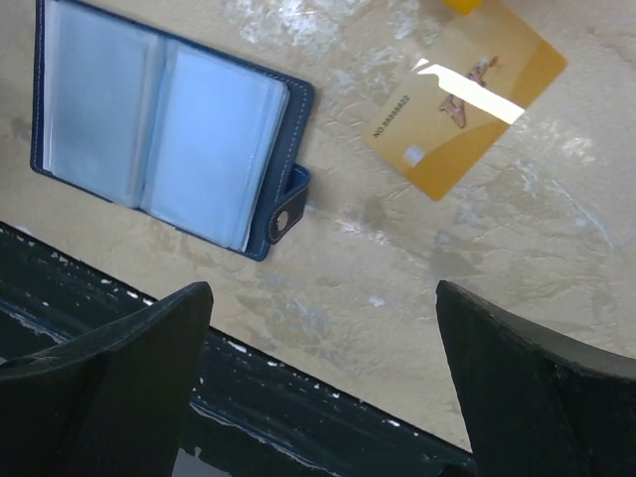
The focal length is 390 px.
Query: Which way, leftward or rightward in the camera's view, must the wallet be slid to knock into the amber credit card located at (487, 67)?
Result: rightward
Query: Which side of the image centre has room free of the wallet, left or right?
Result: right
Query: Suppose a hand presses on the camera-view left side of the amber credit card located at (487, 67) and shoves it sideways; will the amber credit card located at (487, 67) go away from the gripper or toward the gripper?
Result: away from the gripper
